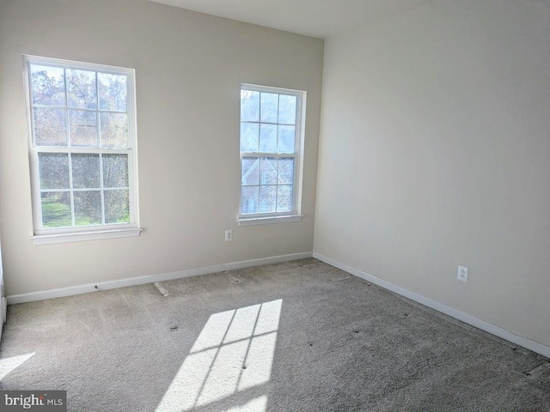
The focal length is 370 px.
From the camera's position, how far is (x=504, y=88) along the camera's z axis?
8.95 ft

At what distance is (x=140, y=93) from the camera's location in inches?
135

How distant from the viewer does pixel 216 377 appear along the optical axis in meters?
2.26

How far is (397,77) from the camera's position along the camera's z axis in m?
3.55

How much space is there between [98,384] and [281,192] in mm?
2862

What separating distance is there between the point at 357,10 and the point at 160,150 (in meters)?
2.27

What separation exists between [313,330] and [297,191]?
2.05 meters

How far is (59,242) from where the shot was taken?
10.7 feet

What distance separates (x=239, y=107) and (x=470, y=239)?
2.55 metres

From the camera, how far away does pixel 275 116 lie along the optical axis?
4.29 m

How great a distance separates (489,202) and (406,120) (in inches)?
42.4

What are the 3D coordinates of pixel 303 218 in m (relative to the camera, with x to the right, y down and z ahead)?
(0.36, 0.16, 4.64)

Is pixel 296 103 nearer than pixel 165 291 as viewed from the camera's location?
No

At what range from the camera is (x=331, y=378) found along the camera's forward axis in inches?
89.6

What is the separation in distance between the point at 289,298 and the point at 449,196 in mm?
1675

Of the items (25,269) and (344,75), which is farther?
(344,75)

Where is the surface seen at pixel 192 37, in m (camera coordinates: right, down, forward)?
(-0.80, -1.64, 3.61)

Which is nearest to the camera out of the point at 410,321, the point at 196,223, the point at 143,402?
the point at 143,402

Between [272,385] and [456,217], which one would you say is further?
[456,217]

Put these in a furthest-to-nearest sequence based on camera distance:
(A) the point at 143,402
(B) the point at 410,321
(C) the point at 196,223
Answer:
(C) the point at 196,223
(B) the point at 410,321
(A) the point at 143,402

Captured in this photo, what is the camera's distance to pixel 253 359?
2463mm

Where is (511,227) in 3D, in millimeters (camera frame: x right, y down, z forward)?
(1750, 156, 2752)

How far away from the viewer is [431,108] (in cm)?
326
